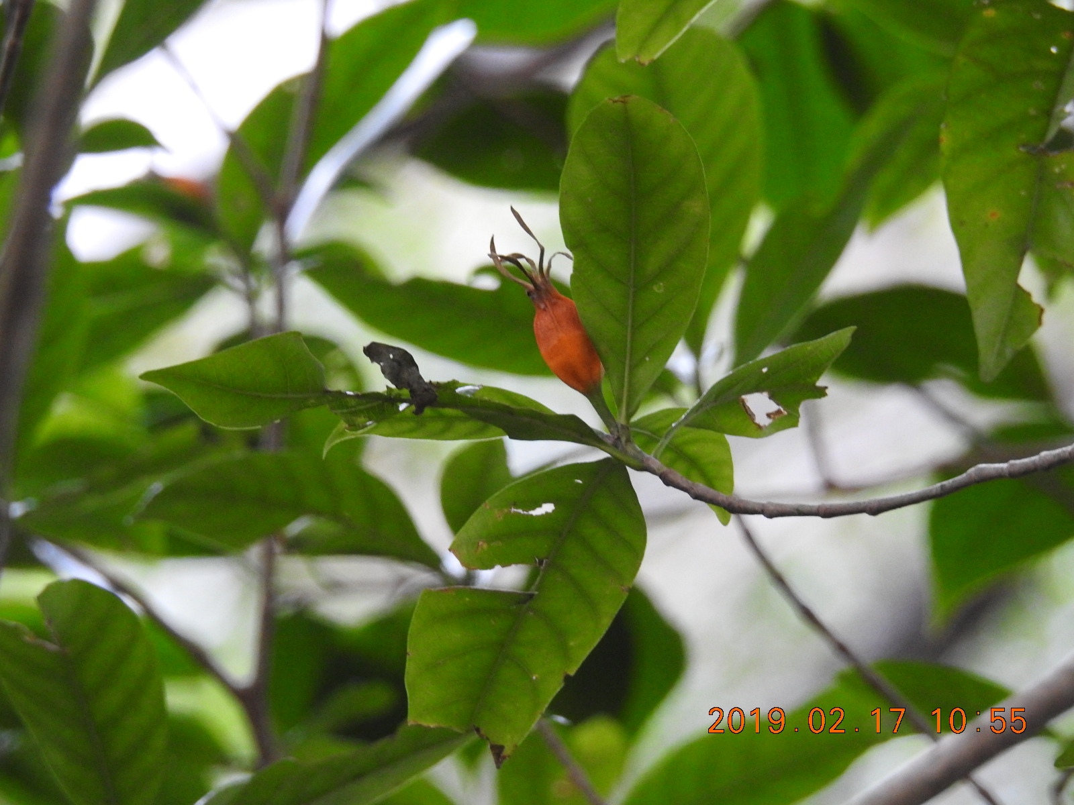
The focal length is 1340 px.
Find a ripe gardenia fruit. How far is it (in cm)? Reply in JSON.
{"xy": [553, 321], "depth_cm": 27.8}
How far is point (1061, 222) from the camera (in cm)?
30.5
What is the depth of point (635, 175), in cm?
26.8
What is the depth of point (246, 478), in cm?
34.6
